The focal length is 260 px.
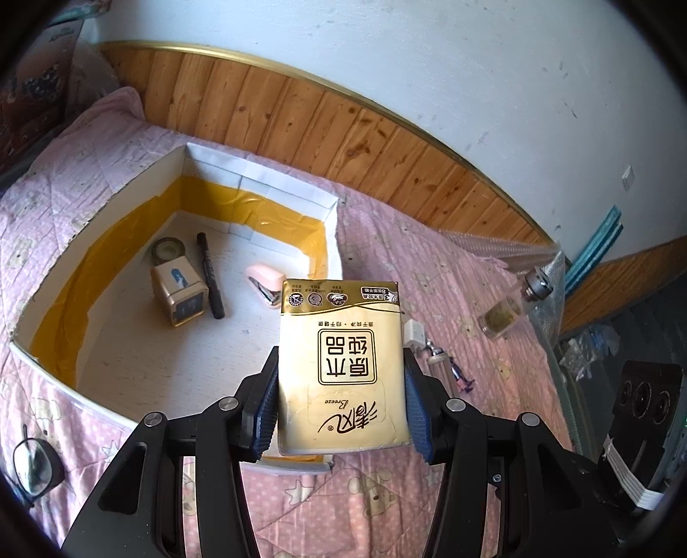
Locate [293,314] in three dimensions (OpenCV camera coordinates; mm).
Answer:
(-19, 12, 106)

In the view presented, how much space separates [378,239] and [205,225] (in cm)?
33.9

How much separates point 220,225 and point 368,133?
0.406 m

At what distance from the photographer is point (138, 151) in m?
0.382

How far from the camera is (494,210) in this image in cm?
68.5

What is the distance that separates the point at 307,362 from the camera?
0.322ft

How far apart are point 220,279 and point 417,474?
1.143ft

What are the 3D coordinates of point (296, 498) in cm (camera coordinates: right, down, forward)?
(-4.1, 20.3, 18.7)

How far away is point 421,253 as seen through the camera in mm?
612

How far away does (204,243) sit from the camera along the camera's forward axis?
0.319 meters

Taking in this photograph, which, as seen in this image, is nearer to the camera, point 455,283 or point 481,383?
point 481,383

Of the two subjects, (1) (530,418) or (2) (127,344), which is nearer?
(1) (530,418)

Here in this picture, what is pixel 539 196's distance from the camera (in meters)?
0.639

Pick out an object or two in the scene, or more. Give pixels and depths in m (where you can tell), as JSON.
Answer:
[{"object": "gold tissue pack", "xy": [341, 369], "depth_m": 0.098}, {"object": "white box", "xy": [258, 189], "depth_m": 0.317}, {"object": "glass jar", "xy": [511, 309]}, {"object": "black marker", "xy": [211, 275], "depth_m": 0.293}, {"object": "tape roll", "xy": [168, 250], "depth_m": 0.288}, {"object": "pink stapler", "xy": [264, 289], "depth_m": 0.314}]

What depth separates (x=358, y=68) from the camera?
0.431 metres

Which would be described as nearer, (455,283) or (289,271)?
(289,271)

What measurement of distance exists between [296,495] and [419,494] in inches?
6.06

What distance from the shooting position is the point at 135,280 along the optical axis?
0.246 metres
